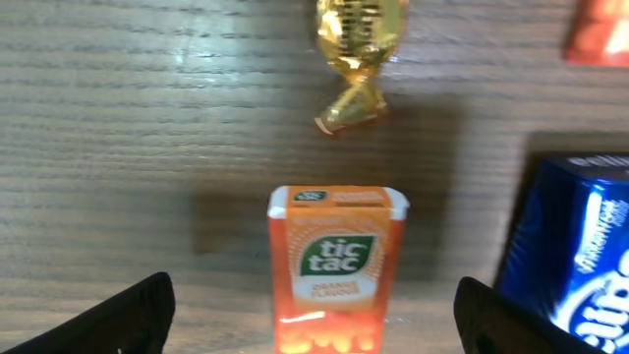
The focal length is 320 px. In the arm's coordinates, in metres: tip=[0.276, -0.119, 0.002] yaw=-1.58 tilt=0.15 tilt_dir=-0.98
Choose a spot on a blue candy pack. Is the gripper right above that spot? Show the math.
Blue candy pack: pixel (579, 256)
Going straight down, the gripper lands at: (308, 293)
Error right in the picture ≈ 0.071 m
Error up in the picture ≈ 0.019 m
Picture right, in the arm's axes = (cos(yaw), sin(yaw)) = (cos(-1.58), sin(-1.58)) = (-0.009, -1.000)
Picture up, in the arm's axes = (-sin(yaw), cos(yaw)) = (1.000, -0.009)
Move = error right · picture right + error up · picture up = 0.071 · (-0.009, -1.000) + 0.019 · (1.000, -0.009) = (0.018, -0.071) m
Goal = tip + move = (0.276, -0.119) + (0.018, -0.071) = (0.294, -0.190) m
Distance to move = √(0.018² + (-0.071)²) = 0.073 m
Lined up (within 0.02 m)? 0.073 ≥ 0.02, so no
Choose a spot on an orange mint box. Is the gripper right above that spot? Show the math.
Orange mint box: pixel (337, 265)
Going straight down, the gripper lands at: (308, 293)
Error right in the picture ≈ 0.009 m
Error up in the picture ≈ 0.010 m
Picture right, in the arm's axes = (cos(yaw), sin(yaw)) = (cos(-1.58), sin(-1.58)) = (-0.009, -1.000)
Picture up, in the arm's axes = (-sin(yaw), cos(yaw)) = (1.000, -0.009)
Move = error right · picture right + error up · picture up = 0.009 · (-0.009, -1.000) + 0.010 · (1.000, -0.009) = (0.010, -0.009) m
Goal = tip + move = (0.276, -0.119) + (0.010, -0.009) = (0.286, -0.128) m
Distance to move = √(0.010² + (-0.009)²) = 0.013 m
Lined up (within 0.02 m)? 0.013 < 0.02, so yes
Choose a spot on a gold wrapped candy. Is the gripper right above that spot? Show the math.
Gold wrapped candy: pixel (358, 40)
Going straight down, the gripper lands at: (308, 293)
Error right in the picture ≈ 0.012 m
Error up in the picture ≈ 0.071 m
Picture right, in the arm's axes = (cos(yaw), sin(yaw)) = (cos(-1.58), sin(-1.58)) = (-0.009, -1.000)
Picture up, in the arm's axes = (-sin(yaw), cos(yaw)) = (1.000, -0.009)
Move = error right · picture right + error up · picture up = 0.012 · (-0.009, -1.000) + 0.071 · (1.000, -0.009) = (0.071, -0.013) m
Goal = tip + move = (0.276, -0.119) + (0.071, -0.013) = (0.347, -0.132) m
Distance to move = √(0.071² + (-0.013)²) = 0.072 m
Lined up (within 0.02 m)? 0.072 ≥ 0.02, so no
